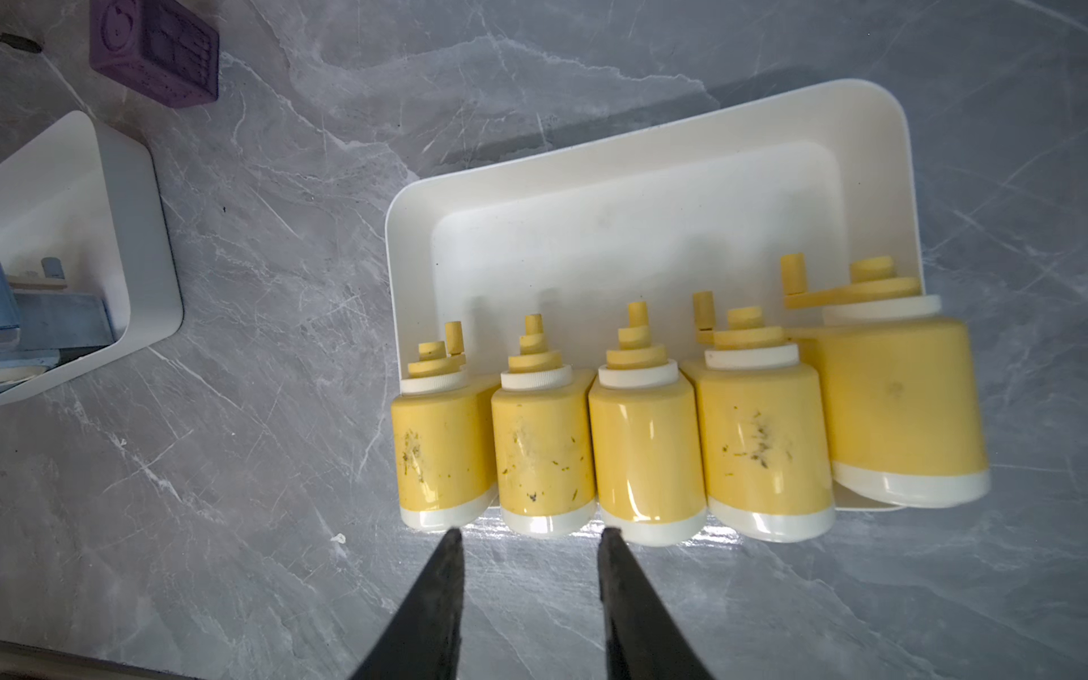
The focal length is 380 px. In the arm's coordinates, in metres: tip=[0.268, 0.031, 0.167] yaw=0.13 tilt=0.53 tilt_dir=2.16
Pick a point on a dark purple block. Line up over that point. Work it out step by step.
Dark purple block: at (153, 46)
Where the gripper would land: (578, 456)
Offset right in the image ≈ -0.328 m
Offset up in the image ≈ 0.251 m
Image right, in the arm's axes = (cos(yaw), sin(yaw)) = (cos(0.13), sin(0.13)) = (0.992, 0.130)
Image up, in the arm's axes = (-sin(yaw), cos(yaw)) = (-0.130, 0.992)
Move = offset right × image right + offset up × image up = -0.328 × (0.992, 0.130) + 0.251 × (-0.130, 0.992) = (-0.358, 0.206) m
New position = tip + move = (0.268, 0.031) + (-0.358, 0.206) = (-0.090, 0.237) m
Distance to move = √((-0.358)² + 0.206²) = 0.413 m
Already lined up (within 0.02 m)? 0.413 ≥ 0.02, so no
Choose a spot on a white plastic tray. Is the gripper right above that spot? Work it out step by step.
White plastic tray: at (659, 213)
Where the gripper would land: (578, 456)
Offset right in the image ≈ 0.038 m
Offset up in the image ≈ 0.120 m
Image right, in the arm's axes = (cos(yaw), sin(yaw)) = (cos(0.13), sin(0.13)) = (0.992, 0.130)
Image up, in the arm's axes = (-sin(yaw), cos(yaw)) = (-0.130, 0.992)
Move = offset right × image right + offset up × image up = 0.038 × (0.992, 0.130) + 0.120 × (-0.130, 0.992) = (0.022, 0.124) m
New position = tip + move = (0.268, 0.031) + (0.022, 0.124) = (0.290, 0.155) m
Distance to move = √(0.022² + 0.124²) = 0.126 m
Lined up (within 0.02 m)? 0.126 ≥ 0.02, so no
